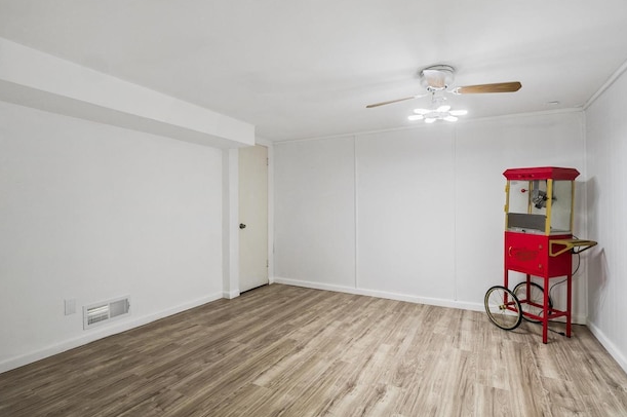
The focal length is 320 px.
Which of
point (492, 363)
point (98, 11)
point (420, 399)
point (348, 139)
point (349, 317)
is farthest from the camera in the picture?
point (348, 139)

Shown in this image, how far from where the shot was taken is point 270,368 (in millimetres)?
2715

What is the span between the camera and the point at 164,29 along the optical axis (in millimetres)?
2033

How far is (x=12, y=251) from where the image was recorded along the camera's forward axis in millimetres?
2711

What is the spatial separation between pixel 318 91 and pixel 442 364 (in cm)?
270

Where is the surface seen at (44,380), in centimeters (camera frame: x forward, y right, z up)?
(255, -210, -134)

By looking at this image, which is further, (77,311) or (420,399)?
(77,311)

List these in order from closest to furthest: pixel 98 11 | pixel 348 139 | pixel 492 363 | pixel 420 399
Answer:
1. pixel 98 11
2. pixel 420 399
3. pixel 492 363
4. pixel 348 139

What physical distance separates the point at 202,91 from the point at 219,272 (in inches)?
104

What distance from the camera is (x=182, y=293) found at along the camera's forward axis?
166 inches

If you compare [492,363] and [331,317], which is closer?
[492,363]

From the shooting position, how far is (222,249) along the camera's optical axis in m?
4.81

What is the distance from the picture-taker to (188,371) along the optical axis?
269 cm

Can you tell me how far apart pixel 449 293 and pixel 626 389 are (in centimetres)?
204

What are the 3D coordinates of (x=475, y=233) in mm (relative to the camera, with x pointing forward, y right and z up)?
(4113, 2080, -322)

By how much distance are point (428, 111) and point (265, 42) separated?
1.48 metres

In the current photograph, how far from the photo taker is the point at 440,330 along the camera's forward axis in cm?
350

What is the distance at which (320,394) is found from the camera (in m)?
2.33

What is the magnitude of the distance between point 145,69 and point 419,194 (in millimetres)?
3491

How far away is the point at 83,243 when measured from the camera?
3.19m

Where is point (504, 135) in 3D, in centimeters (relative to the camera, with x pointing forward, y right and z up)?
(397, 236, 91)

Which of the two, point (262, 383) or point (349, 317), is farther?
point (349, 317)

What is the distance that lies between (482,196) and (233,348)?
3.42 metres
